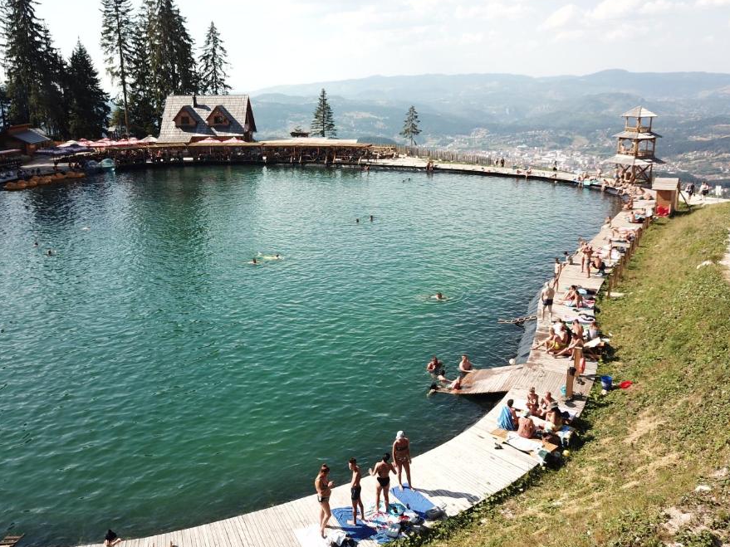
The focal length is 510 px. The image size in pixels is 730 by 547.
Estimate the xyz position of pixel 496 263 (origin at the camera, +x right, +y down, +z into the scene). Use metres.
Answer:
(10.00, -0.76, 39.69)

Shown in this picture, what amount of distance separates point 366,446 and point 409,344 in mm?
8454

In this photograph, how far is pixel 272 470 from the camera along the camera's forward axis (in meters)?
18.1

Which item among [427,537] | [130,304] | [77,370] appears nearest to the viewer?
[427,537]

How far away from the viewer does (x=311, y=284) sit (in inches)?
1376

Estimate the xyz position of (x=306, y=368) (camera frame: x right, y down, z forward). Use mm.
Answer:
(-2803, 4582, 24521)

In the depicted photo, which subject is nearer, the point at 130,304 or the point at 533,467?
the point at 533,467

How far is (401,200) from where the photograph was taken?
61.6 metres

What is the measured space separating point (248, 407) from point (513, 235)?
108 ft

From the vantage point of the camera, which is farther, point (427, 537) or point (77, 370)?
point (77, 370)

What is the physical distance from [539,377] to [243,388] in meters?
13.1

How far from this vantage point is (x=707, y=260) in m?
30.0

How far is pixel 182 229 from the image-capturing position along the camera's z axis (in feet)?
157

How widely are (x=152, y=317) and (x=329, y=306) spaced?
1042 centimetres

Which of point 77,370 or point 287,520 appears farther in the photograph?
point 77,370

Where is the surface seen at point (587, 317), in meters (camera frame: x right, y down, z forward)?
(11.87, 2.35, 27.98)

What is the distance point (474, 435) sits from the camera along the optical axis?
18.8m

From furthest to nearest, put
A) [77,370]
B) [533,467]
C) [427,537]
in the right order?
[77,370]
[533,467]
[427,537]

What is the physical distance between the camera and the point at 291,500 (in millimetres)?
16562

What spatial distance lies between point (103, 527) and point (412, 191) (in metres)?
56.6

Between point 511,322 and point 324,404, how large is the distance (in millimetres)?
13064

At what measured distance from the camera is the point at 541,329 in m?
27.4

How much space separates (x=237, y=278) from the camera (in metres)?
35.8
